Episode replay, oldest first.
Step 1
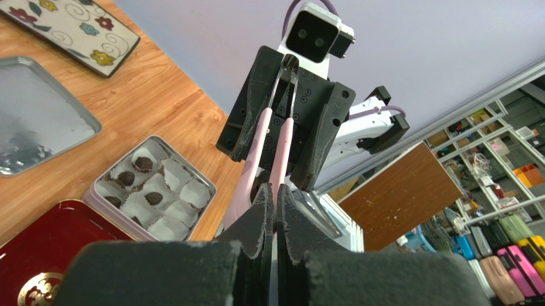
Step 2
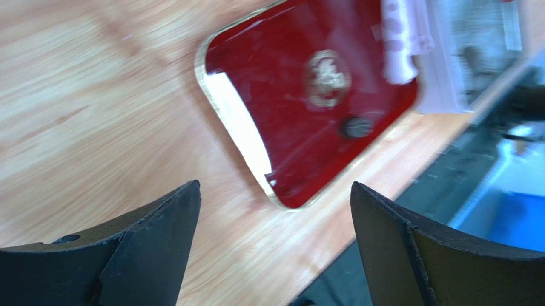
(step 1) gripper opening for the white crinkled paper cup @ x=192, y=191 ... 2.3 inches
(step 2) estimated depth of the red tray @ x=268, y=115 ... 9.8 inches
